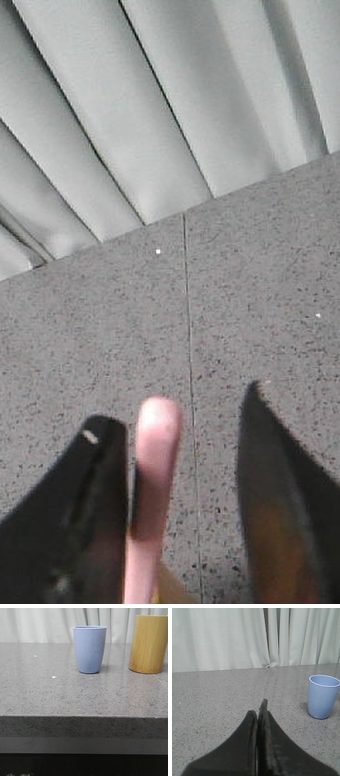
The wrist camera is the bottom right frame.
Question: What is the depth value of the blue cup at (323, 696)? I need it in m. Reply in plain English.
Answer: Roughly 0.428 metres.

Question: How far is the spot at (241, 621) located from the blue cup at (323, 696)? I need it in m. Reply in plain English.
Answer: Close to 0.497 metres.

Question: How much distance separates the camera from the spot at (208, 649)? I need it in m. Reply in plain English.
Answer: The camera is 0.762 metres from the spot at (208, 649).

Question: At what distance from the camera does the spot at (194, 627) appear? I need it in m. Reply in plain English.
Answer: 0.713 metres.

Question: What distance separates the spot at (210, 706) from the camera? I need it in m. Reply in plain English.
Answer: 0.518 metres or so.

